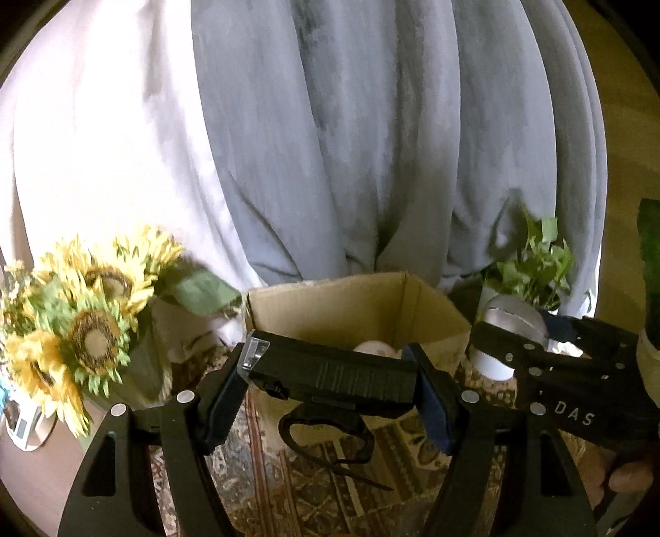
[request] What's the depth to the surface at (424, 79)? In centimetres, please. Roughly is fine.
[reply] The surface at (424, 79) sits about 21 cm away.
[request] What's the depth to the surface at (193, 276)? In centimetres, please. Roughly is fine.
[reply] The surface at (193, 276) sits about 29 cm away.
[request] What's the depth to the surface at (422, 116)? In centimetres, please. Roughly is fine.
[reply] The surface at (422, 116) sits about 24 cm away.
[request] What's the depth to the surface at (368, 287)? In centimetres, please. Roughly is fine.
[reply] The surface at (368, 287) sits about 35 cm away.
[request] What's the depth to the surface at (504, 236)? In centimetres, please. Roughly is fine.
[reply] The surface at (504, 236) sits about 38 cm away.
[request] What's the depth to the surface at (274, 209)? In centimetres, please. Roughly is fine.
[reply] The surface at (274, 209) sits about 29 cm away.
